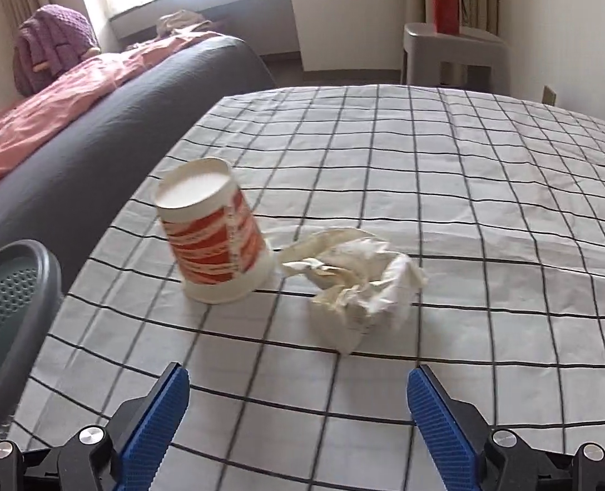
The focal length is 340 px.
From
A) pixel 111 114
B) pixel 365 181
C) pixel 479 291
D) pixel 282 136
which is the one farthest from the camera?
pixel 111 114

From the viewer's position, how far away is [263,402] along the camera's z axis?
17.5 centimetres

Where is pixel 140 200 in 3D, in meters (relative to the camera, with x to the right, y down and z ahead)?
(-0.161, -0.048, 0.314)

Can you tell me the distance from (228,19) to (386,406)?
243.6 centimetres

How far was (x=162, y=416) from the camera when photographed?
3.21 inches

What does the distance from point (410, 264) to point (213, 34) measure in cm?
118.9

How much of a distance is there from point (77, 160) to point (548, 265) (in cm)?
66.6

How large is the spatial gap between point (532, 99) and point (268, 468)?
1371 mm

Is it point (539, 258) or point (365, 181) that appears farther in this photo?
point (365, 181)

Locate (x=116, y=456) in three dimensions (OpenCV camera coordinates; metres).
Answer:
(-0.043, 0.048, 0.059)

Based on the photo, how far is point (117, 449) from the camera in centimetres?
6.1

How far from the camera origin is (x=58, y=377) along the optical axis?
19.1cm

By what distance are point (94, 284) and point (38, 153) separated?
464 mm

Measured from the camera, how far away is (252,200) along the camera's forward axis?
1.016 ft

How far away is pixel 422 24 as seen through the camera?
86.6cm

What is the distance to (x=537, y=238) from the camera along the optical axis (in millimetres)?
223

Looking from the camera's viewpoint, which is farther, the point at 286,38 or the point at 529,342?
the point at 286,38

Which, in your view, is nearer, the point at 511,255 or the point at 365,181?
the point at 511,255

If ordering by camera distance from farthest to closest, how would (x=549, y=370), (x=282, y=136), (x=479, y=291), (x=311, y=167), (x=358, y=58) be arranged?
(x=358, y=58) > (x=282, y=136) > (x=311, y=167) > (x=479, y=291) > (x=549, y=370)

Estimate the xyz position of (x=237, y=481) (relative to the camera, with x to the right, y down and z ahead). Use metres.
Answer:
(-0.034, 0.120, 0.143)

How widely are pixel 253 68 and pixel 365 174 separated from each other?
923mm

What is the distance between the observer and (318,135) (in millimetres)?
387

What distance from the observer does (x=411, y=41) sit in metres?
0.752
